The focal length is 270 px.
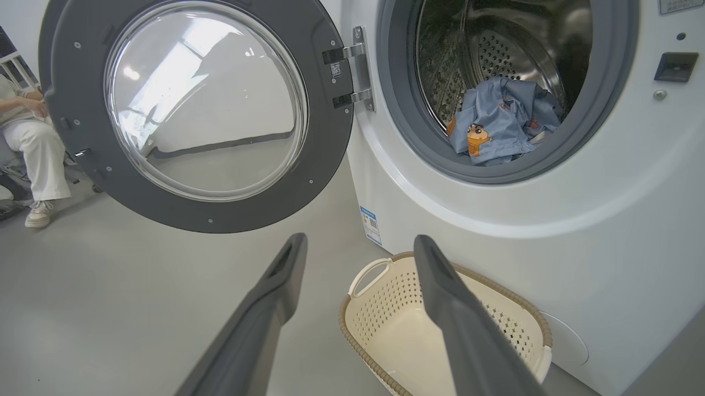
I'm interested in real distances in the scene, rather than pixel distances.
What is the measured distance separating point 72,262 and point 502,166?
1.423 meters

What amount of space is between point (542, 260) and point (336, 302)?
0.421 meters

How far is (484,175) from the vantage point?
381 millimetres

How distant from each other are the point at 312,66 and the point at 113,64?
0.891 ft

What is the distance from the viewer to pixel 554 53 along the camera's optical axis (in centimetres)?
52.8

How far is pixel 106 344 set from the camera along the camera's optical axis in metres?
0.632

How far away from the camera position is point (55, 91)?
0.343 metres

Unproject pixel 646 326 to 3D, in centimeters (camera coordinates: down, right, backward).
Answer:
(14.2, 32.2, -27.6)

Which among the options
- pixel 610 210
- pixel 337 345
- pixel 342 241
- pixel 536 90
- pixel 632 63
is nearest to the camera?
pixel 632 63

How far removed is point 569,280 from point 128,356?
86.4 cm

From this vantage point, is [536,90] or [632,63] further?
[536,90]

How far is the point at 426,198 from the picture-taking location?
498mm

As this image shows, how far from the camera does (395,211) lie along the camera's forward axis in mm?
579

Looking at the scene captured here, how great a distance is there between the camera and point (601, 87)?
0.769 feet

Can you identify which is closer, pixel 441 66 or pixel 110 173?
pixel 110 173

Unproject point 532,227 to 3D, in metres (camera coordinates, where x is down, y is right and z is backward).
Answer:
(0.041, 0.238, -0.350)

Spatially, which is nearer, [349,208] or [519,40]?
[519,40]

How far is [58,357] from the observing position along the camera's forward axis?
2.030 feet

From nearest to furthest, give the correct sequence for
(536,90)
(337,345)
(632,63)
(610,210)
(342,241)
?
(632,63) < (610,210) < (536,90) < (337,345) < (342,241)

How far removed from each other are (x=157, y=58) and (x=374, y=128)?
35.7 centimetres

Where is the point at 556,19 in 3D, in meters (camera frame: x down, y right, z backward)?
(-0.342, 0.396, -0.501)

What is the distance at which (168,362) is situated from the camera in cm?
56.3

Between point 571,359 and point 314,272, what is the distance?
53.5 centimetres
